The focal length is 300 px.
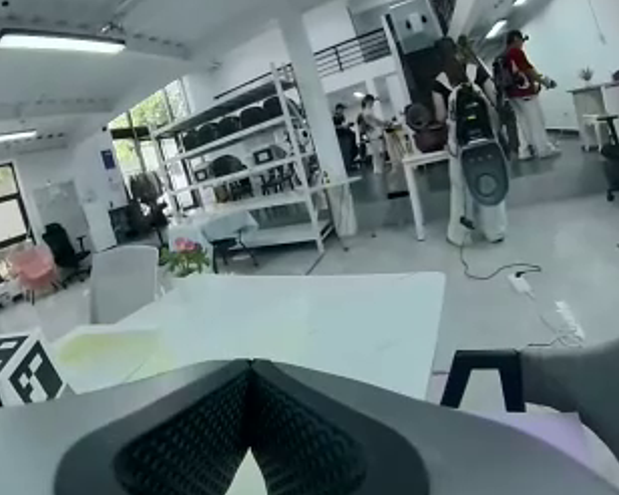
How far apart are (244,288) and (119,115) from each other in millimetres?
4742

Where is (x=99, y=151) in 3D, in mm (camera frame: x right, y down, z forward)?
(-3446, -1553, 4116)

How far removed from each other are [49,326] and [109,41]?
3.183 metres

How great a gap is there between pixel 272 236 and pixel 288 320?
2944mm

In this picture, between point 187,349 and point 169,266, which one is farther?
point 169,266

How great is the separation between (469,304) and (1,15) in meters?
4.057

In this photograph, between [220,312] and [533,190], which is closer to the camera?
[220,312]

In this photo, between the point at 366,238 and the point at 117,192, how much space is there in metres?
4.017

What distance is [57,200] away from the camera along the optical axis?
156.80 inches

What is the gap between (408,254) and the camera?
265.1 cm

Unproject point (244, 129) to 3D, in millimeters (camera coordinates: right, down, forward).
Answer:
(-692, -1288, 3106)

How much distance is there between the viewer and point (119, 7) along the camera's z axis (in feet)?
6.111

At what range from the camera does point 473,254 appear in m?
2.345

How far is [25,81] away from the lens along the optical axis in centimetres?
233.8

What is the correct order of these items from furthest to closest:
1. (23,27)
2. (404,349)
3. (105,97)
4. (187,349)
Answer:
(105,97)
(23,27)
(187,349)
(404,349)

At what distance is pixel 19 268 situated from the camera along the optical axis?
3466 millimetres

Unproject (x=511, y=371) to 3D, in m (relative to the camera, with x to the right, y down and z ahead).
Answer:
(0.360, 0.220, 0.493)

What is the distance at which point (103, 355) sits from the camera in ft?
1.585

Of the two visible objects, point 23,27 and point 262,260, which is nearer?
point 23,27

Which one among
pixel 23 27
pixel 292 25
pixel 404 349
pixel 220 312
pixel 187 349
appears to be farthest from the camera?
pixel 292 25

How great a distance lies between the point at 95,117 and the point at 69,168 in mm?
1016

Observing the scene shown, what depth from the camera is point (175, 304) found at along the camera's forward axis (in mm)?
729

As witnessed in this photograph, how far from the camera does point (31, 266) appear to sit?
11.869 feet
